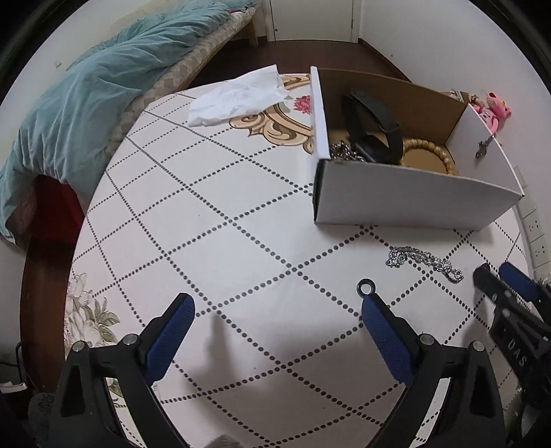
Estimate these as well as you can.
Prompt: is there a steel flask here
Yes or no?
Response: no

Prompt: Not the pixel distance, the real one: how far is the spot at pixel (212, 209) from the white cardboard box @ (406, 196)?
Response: 146 mm

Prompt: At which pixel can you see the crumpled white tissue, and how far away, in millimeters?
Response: (238, 98), 225 mm

